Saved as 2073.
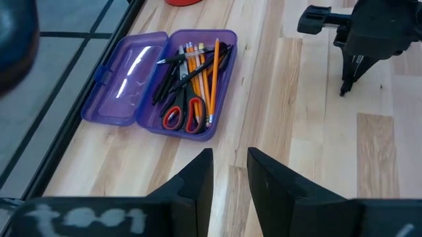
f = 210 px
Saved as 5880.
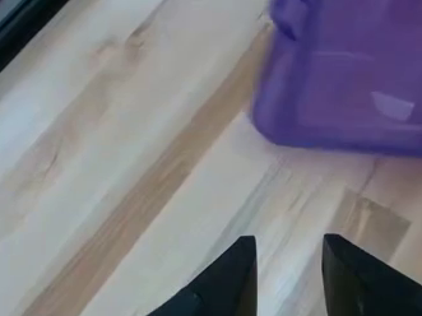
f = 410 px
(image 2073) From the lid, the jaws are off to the right as seen in the photo.
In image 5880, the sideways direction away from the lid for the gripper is left.
